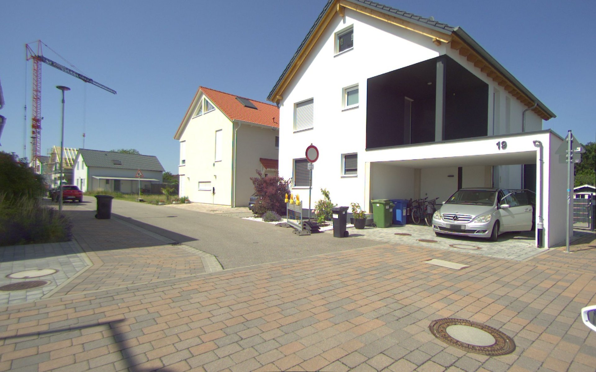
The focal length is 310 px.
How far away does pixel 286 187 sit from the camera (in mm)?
16379

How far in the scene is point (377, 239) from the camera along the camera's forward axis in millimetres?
8543

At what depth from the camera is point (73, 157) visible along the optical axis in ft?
187

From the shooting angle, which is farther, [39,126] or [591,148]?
[39,126]

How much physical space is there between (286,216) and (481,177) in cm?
862

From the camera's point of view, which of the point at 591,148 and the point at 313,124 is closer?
the point at 313,124

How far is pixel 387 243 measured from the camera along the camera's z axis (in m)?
7.89

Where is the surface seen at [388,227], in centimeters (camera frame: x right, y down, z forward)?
(314, 136, 1090)

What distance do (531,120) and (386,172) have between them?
1141 centimetres

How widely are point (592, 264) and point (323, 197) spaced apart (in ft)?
31.5

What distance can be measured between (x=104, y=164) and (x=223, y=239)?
56.9 metres

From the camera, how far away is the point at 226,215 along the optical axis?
14.7m

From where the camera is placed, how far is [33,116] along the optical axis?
189 feet

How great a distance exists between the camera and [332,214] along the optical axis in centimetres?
961

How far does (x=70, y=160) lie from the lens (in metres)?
65.9

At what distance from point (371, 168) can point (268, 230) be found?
16.9ft

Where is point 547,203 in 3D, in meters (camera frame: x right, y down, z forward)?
(6.83, 0.40, 8.44)

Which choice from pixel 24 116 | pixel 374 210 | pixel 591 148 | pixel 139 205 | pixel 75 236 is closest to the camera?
pixel 75 236

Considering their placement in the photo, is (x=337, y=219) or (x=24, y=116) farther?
(x=24, y=116)

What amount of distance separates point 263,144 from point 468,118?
13.7m

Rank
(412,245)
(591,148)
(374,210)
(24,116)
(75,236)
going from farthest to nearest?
1. (24,116)
2. (591,148)
3. (374,210)
4. (75,236)
5. (412,245)

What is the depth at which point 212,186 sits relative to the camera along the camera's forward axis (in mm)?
22769

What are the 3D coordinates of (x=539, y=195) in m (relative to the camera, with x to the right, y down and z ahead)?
(6.49, 0.19, 8.28)
